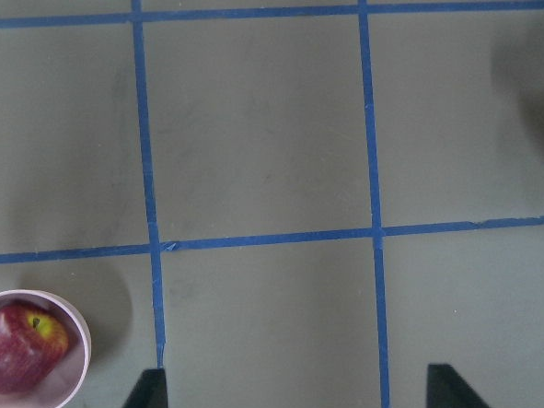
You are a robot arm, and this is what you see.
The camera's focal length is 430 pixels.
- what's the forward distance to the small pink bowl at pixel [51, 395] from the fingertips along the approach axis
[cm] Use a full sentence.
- Moving straight along its axis, the tool tip reaches the level of the small pink bowl at pixel [51, 395] after 23.7 cm.
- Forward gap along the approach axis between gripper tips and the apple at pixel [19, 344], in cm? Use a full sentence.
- In the gripper's forward direction, the gap from the tips to the apple at pixel [19, 344] measures 20.1 cm.
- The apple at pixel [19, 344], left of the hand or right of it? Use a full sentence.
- To bring the tool in line with the apple at pixel [19, 344], nudge it left.
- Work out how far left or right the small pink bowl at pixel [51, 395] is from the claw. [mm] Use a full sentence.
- The lateral move that lines the hand up with the small pink bowl at pixel [51, 395] is 219 mm to the left.
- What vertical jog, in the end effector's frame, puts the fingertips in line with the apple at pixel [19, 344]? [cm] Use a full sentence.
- The up/down offset of the apple at pixel [19, 344] from the tool axis, in the tool frame, is 7.0 cm down.
